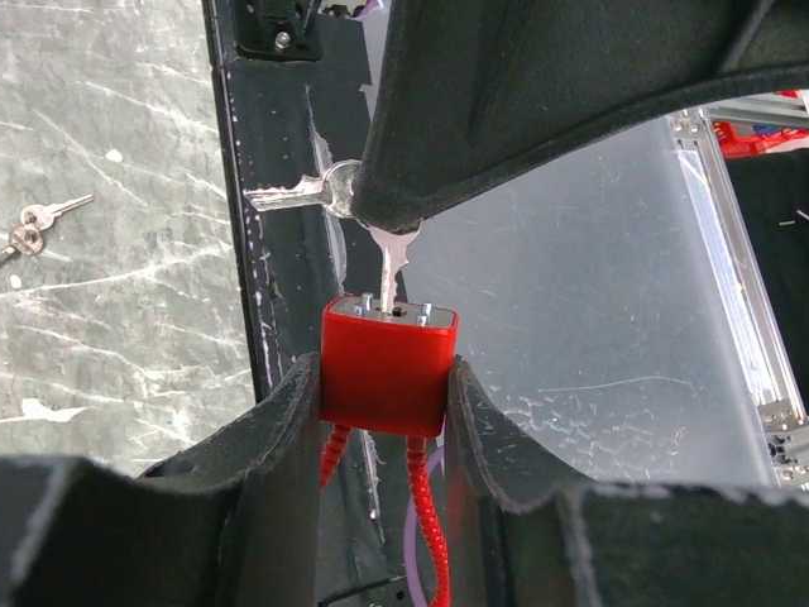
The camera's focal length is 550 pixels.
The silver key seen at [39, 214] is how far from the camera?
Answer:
34.9 centimetres.
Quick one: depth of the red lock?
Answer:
13.1 centimetres.
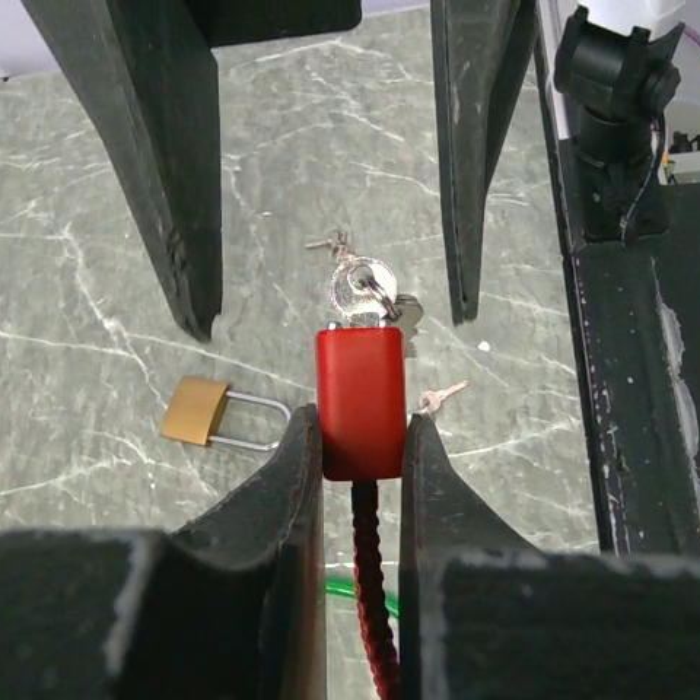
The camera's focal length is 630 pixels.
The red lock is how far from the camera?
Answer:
12.4 centimetres.
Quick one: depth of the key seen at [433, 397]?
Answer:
52.1 centimetres.
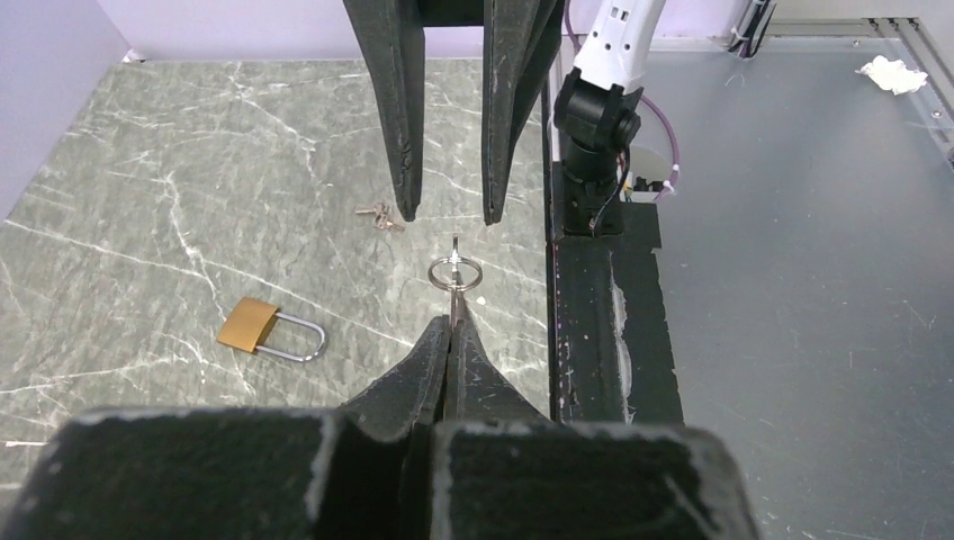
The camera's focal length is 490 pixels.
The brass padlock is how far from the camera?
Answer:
52.3 centimetres.
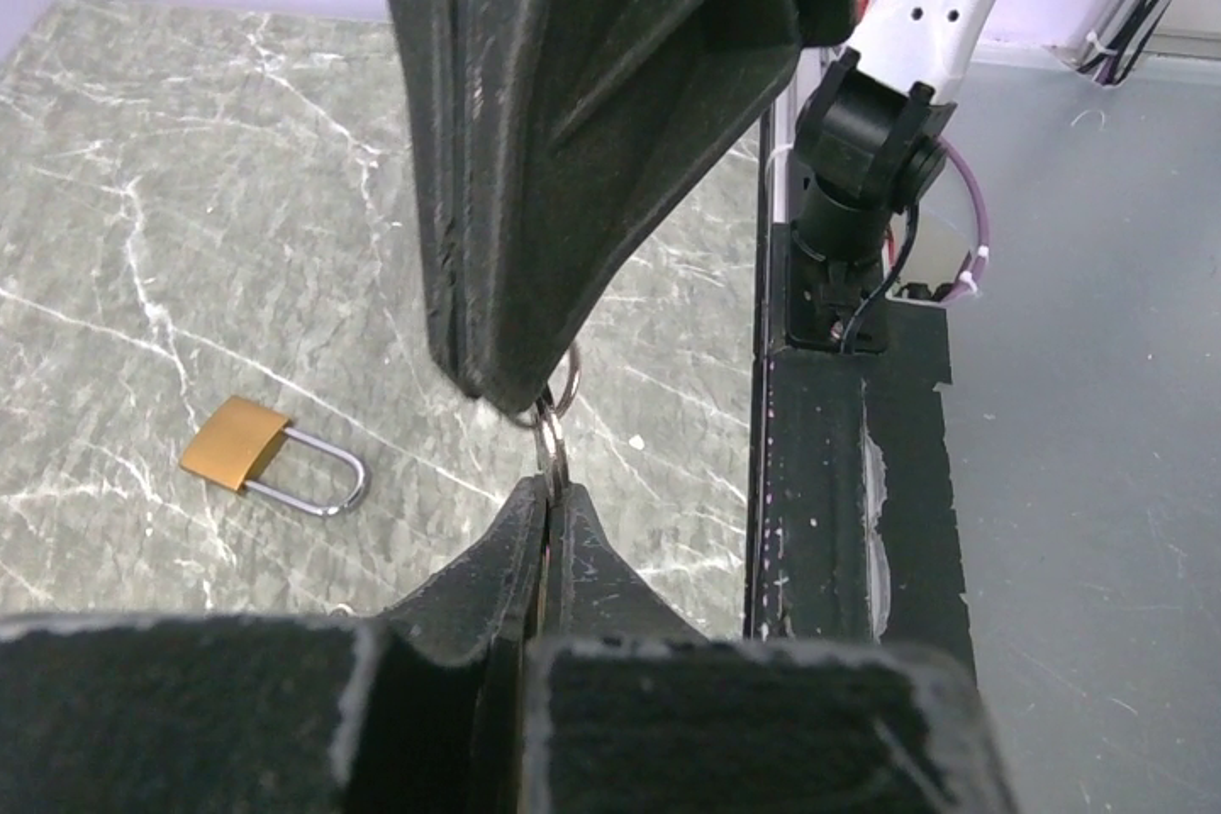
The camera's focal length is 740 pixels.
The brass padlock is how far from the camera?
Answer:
46.2 centimetres.
